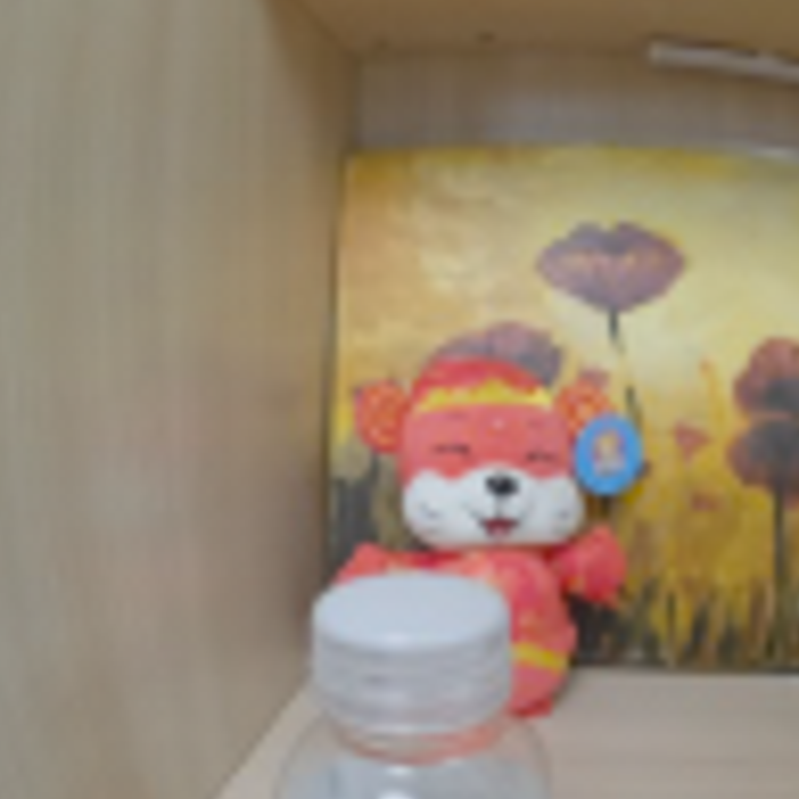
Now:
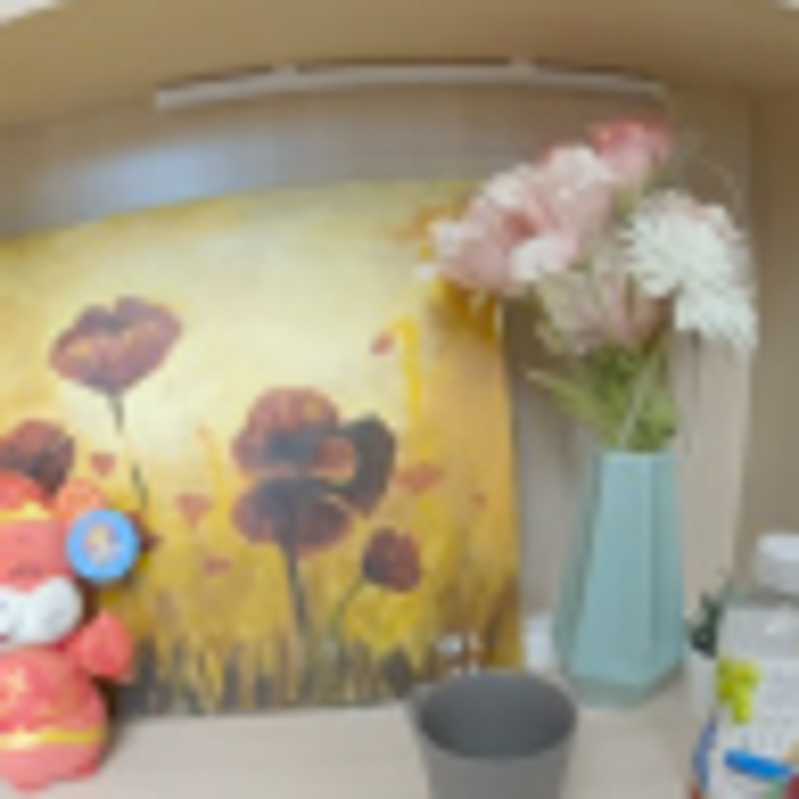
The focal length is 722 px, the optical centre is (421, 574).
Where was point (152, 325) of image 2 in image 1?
[654, 254]
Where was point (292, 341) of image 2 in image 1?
[790, 297]
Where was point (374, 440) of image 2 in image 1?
out of view
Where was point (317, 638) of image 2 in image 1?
[792, 593]
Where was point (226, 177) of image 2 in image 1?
[705, 140]
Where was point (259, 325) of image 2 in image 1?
[760, 275]
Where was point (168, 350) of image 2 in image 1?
[671, 281]
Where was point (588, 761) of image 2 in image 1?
out of view
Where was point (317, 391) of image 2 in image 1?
out of view
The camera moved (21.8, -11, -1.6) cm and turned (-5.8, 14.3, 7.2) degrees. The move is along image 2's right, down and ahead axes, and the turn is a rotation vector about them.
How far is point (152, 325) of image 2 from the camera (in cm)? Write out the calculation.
Match in image 1: (654, 254)
Lens distortion: too large to triangulate
Estimated depth ≈ 48.7 cm
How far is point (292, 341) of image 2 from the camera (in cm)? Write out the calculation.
Match in image 1: (790, 297)
Lens distortion: too large to triangulate
Estimated depth ≈ 49.8 cm
